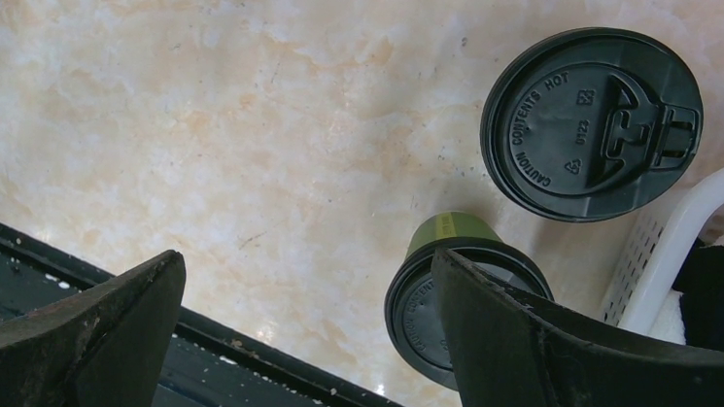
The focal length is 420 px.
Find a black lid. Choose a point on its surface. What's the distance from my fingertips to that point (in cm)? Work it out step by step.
Where the fingertips would meet: pixel (307, 257), depth ≈ 14.9 cm
Black lid: pixel (592, 116), depth ≈ 18.4 cm
Forward = object depth - fingertip depth = 18.4 - 14.9 = 3.5 cm
Right of the fingertips ≈ 12.5 cm
Down from the fingertips ≈ -5.7 cm
Straight-line distance = √(forward² + right² + down²) = √(3.5² + 12.5² + (-5.7)²) = 14.2 cm
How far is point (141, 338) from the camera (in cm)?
11.1
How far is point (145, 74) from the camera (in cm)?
35.2
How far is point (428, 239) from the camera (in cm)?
25.9
